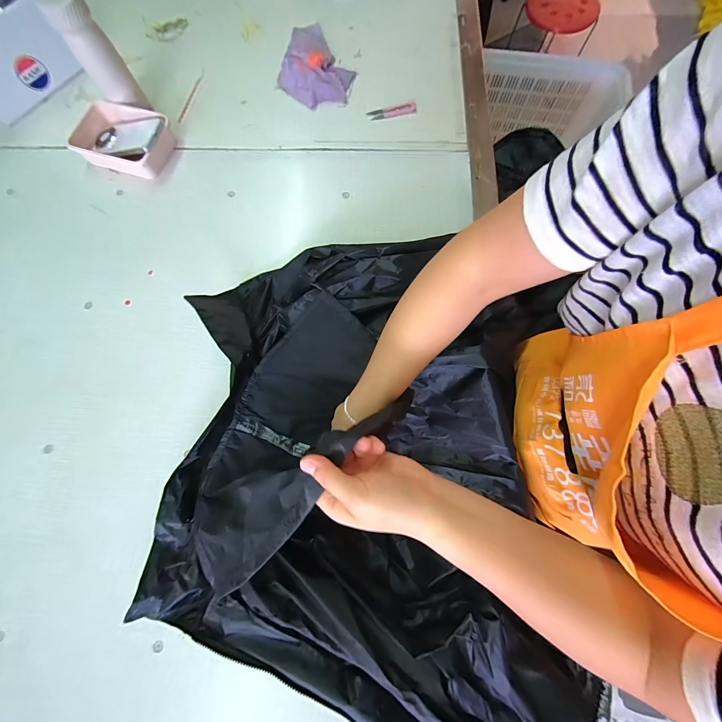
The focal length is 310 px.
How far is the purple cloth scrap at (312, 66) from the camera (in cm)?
65.7
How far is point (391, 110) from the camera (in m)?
0.620
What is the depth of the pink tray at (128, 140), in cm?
59.7
